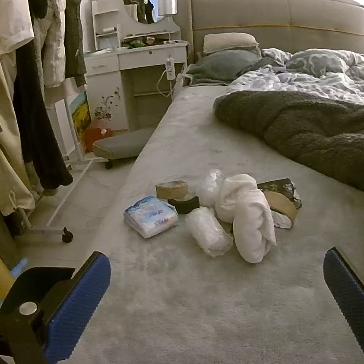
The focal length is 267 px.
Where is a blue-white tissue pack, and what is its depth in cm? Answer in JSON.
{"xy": [151, 215], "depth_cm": 33.8}
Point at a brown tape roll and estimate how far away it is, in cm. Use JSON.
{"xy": [171, 190], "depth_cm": 37.5}
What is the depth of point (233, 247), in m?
0.305
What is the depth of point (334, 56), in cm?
138.5
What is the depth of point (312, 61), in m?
1.398
